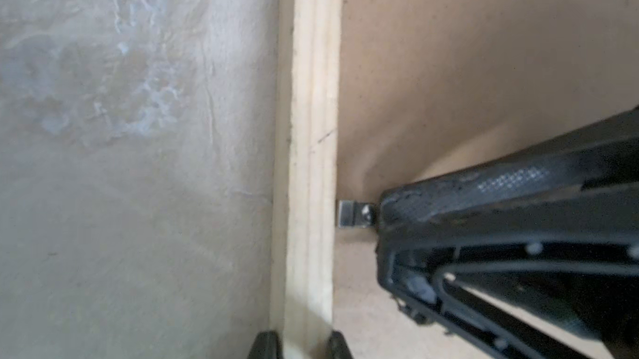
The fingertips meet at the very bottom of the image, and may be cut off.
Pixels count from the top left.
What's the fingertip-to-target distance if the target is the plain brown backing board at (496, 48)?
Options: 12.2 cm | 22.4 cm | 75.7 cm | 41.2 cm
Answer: 12.2 cm
